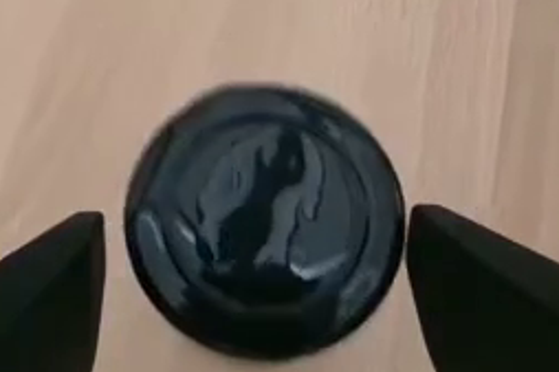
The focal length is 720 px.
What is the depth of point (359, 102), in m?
0.226
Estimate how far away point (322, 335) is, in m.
0.087
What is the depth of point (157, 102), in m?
0.229
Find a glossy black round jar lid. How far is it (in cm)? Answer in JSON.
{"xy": [262, 216], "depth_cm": 9.2}
